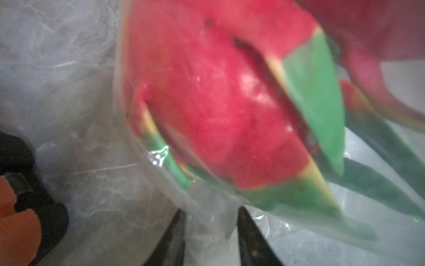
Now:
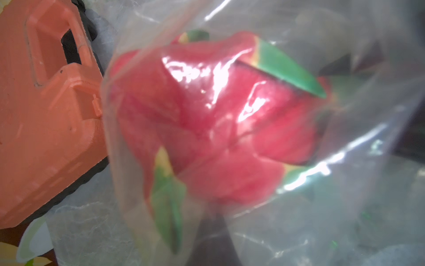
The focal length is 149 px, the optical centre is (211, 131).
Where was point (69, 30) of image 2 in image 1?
out of view
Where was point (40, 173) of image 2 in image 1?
out of view
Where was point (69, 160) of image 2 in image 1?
out of view
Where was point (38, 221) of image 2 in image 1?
out of view
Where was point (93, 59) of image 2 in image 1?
out of view
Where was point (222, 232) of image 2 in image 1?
moved
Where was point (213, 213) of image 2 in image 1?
moved
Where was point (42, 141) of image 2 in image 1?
out of view
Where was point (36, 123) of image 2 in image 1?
out of view
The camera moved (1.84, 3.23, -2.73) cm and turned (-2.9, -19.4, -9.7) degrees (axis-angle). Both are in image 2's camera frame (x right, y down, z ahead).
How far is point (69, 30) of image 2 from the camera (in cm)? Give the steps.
Match in image 1: out of view, so can't triangulate
Estimated depth ~ 19.9 cm
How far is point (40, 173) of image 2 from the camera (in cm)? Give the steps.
Match in image 1: out of view, so can't triangulate
Estimated depth ~ 13.8 cm
